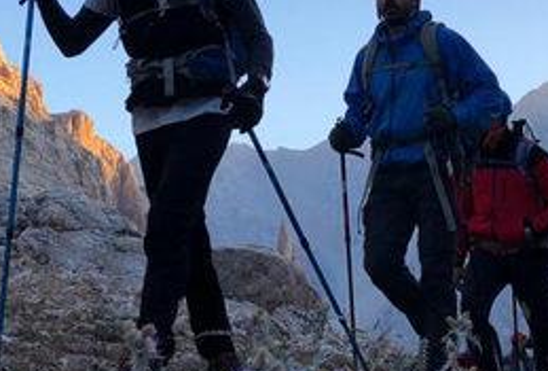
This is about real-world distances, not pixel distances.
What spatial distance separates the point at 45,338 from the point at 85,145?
7461 cm

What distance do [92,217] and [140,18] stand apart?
41.8ft

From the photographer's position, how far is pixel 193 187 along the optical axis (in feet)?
19.2

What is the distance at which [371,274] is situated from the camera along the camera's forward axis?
695 cm

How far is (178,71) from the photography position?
586 centimetres

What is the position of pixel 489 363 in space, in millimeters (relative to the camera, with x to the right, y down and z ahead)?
(1375, 1138, 7188)

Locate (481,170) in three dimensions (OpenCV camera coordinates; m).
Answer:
(1.41, -0.10, 7.64)

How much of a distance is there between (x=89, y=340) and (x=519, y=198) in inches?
131

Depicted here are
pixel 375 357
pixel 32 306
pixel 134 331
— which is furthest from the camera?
pixel 32 306

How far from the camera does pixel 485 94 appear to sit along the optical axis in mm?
6749

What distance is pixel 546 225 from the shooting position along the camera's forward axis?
23.8 feet

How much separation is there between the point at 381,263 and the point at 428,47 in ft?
4.44

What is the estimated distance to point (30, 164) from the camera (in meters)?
60.3

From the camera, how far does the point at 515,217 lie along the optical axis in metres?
7.38

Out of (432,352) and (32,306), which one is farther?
(32,306)

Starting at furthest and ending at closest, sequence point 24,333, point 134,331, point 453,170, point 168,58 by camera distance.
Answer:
point 24,333
point 453,170
point 168,58
point 134,331

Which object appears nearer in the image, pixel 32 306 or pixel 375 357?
pixel 375 357

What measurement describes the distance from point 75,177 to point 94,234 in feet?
153

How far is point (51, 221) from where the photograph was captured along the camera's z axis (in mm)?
17963

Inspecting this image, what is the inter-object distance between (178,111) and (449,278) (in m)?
1.91

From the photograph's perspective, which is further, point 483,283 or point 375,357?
point 483,283

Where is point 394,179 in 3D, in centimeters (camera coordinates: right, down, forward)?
(72, -4, 679)

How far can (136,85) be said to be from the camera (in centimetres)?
605
